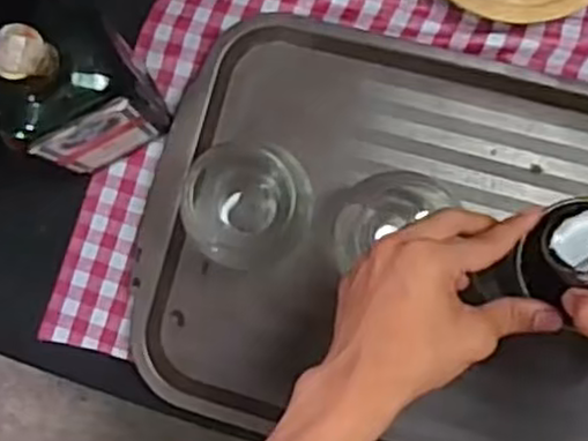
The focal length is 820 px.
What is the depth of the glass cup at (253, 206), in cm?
59.9
